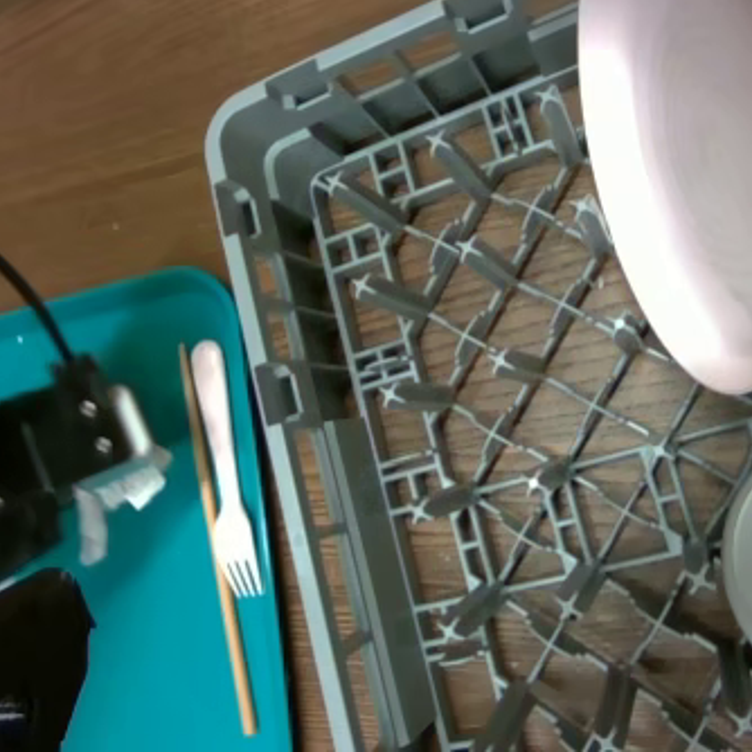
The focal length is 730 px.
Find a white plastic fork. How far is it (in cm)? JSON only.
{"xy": [235, 548], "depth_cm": 43.8}
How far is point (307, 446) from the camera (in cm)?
38.8
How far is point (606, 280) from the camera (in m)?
0.39
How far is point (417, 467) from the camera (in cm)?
40.2
